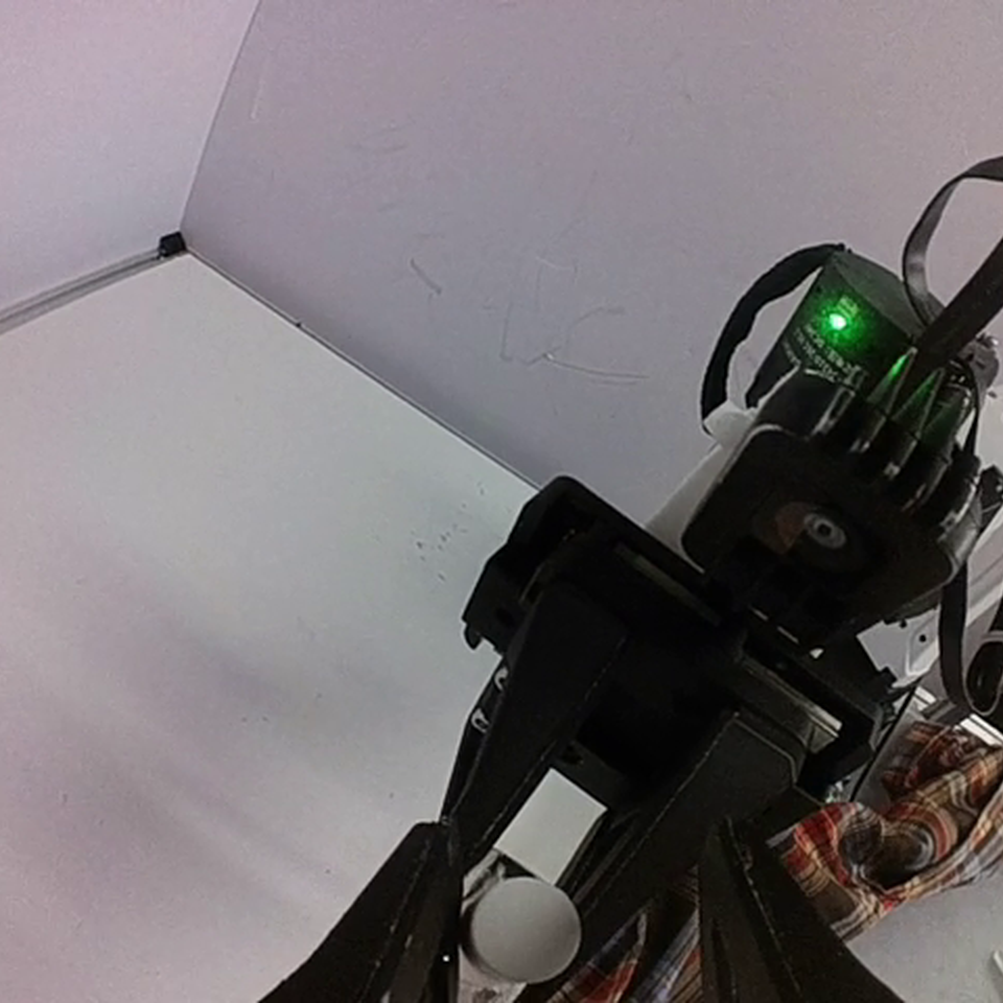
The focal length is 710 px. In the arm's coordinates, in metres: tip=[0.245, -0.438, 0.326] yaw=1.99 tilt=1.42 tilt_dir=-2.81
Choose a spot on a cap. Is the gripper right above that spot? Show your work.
Cap: pixel (521, 924)
Spot straight below the gripper: (541, 883)
Offset right in the picture ~ -0.002 m
Offset up in the picture ~ -0.007 m
Picture right, in the arm's axes = (cos(yaw), sin(yaw)) = (cos(1.99), sin(1.99)) = (-0.407, 0.913)
Picture up, in the arm's axes = (-sin(yaw), cos(yaw)) = (-0.913, -0.407)
Move = offset right * picture right + offset up * picture up = -0.002 * (-0.407, 0.913) + (-0.007) * (-0.913, -0.407) = (0.007, 0.001) m
Target = tip + move = (0.245, -0.438) + (0.007, 0.001) = (0.252, -0.437) m
Distance to move = sqrt(0.007**2 + 0.001**2) = 0.007 m
Lined up (within 0.02 m)? 0.007 < 0.02, so yes
